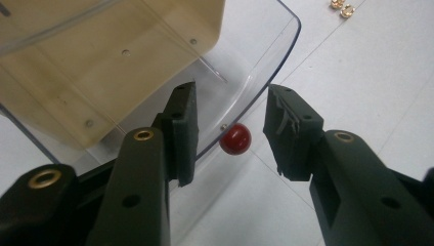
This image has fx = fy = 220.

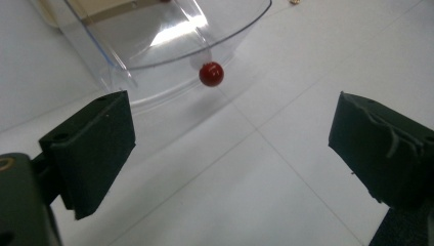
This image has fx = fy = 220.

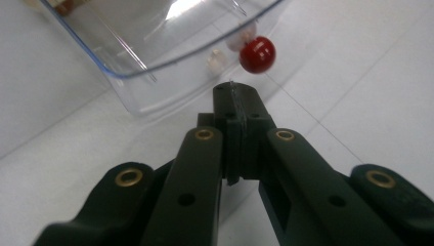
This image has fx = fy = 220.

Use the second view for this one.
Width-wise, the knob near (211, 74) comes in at 1.7 cm.
